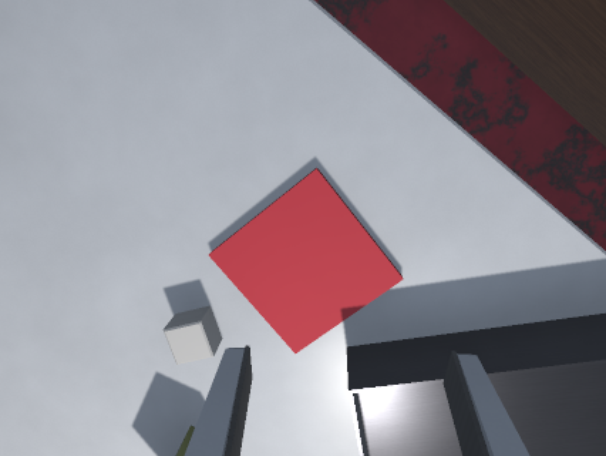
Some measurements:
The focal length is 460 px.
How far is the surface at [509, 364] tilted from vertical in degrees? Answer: 2°
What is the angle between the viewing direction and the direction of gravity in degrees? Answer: 15°
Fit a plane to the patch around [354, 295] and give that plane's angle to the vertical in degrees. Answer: 90°
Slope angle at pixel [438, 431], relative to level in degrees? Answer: 0°
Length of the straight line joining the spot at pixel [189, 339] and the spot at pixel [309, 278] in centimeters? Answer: 8 centimetres
